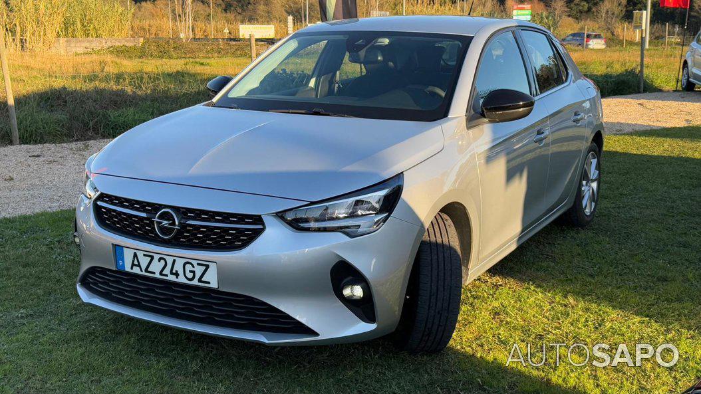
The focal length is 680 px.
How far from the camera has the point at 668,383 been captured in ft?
10.0

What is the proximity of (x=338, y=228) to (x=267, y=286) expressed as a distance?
37cm

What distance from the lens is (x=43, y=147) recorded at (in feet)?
29.8

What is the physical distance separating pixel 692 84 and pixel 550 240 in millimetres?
14426

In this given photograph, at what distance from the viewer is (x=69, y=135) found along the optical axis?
9914mm

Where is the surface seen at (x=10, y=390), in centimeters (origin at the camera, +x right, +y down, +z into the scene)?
(-147, 84, 294)

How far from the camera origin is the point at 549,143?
171 inches

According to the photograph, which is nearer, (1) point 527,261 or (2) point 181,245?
(2) point 181,245

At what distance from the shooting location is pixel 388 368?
3178 millimetres

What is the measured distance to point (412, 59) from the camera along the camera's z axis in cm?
394

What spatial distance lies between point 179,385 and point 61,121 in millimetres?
8022

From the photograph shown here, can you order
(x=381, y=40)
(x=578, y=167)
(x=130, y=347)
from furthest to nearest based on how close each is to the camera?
(x=578, y=167), (x=381, y=40), (x=130, y=347)

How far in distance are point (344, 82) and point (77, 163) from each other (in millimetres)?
5350

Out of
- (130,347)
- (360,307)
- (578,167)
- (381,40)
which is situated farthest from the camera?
(578,167)

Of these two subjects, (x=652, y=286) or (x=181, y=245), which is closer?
(x=181, y=245)

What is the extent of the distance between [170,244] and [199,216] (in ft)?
0.62

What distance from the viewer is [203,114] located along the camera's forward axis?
3.82 m

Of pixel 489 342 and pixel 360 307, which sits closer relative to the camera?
pixel 360 307

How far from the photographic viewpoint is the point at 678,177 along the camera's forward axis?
731cm

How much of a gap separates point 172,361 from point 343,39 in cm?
224

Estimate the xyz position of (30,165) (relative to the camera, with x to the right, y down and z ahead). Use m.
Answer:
(-3.79, -0.37, 8.04)

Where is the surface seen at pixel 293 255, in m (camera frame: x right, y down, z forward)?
(-0.23, 0.23, 2.70)

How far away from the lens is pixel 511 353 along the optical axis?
132 inches
